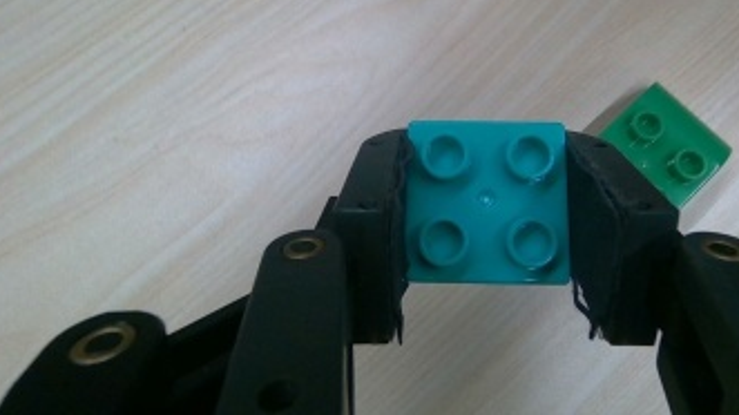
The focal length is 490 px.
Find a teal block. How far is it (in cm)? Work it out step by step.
Location: (485, 170)
Endpoints: (486, 283), (488, 124)
Size in pixels = sqrt((488 - 486)^2 + (283 - 124)^2) = 159 px
Actual size: about 3.3 cm
Distance = focal length * actual size / size in pixels = 490 * 3.3 / 159 = 10.2 cm
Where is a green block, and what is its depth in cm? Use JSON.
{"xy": [657, 132], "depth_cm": 14.2}
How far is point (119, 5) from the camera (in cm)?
18.7
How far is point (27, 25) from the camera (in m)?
0.185
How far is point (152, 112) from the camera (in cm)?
17.4
